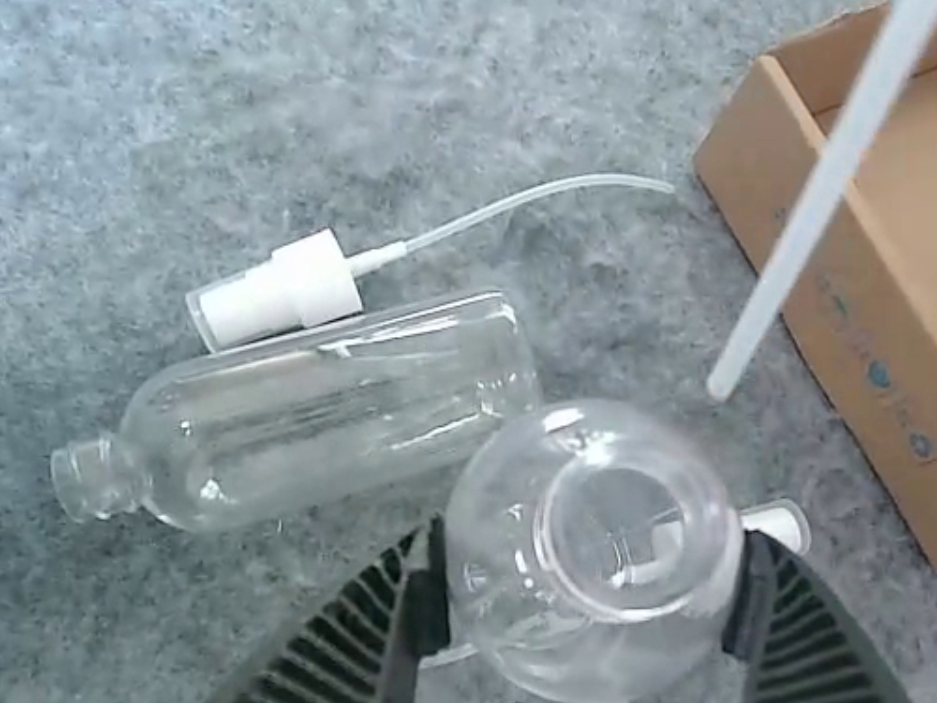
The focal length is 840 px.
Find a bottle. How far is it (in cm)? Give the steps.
Pixel: (293, 422)
Endpoints: (56, 483), (531, 362)
Size in pixels = sqrt((531 - 56)^2 + (483 - 362)^2) = 490 px
Real size: about 12.3 cm
Depth = focal length * real size / size in pixels = 840 * 12.3 / 490 = 21.1 cm
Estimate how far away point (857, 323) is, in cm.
24.6
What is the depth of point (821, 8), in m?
0.321
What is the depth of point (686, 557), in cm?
12.6
